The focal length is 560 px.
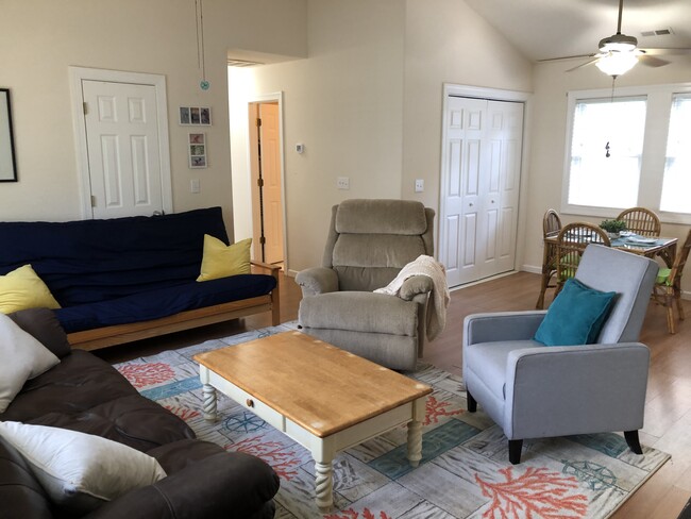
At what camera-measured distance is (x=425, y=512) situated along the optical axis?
2.24 meters

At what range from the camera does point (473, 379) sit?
2.92 m

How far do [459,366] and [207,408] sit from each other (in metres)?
1.72

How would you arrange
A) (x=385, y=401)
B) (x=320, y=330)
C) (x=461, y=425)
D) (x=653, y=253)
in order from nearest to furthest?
1. (x=385, y=401)
2. (x=461, y=425)
3. (x=320, y=330)
4. (x=653, y=253)

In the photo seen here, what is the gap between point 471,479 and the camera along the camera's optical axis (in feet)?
8.07

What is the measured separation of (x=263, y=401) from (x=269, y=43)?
13.1 ft

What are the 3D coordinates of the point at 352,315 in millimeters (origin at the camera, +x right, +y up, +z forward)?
(43, -349, 3502)

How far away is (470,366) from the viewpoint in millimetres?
2947

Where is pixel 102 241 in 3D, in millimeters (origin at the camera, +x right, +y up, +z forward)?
(-1798, 130, 4148)

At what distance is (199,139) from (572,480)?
3.91m

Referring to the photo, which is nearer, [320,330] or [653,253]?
[320,330]

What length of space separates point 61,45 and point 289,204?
9.00ft

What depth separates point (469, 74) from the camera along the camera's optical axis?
5434 millimetres

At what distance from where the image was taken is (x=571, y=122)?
599 cm

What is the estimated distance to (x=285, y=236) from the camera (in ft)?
20.7

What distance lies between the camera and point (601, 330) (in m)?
2.69

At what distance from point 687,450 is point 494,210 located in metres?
3.74

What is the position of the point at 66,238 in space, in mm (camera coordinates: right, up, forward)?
(-1984, 147, 3984)

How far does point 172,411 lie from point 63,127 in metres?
2.41

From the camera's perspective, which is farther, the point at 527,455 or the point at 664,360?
the point at 664,360

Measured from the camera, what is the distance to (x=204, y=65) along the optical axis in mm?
4867

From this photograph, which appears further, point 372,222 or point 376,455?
point 372,222

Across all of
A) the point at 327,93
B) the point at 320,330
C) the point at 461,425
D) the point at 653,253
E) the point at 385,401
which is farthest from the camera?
the point at 327,93
